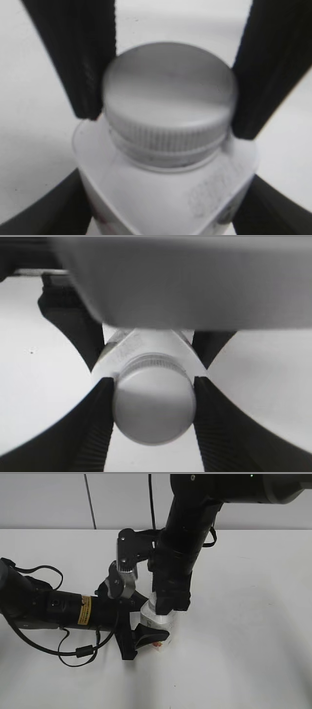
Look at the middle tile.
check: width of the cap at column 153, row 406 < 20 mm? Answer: nope
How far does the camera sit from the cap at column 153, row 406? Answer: The camera is 107 mm from the cap at column 153, row 406.
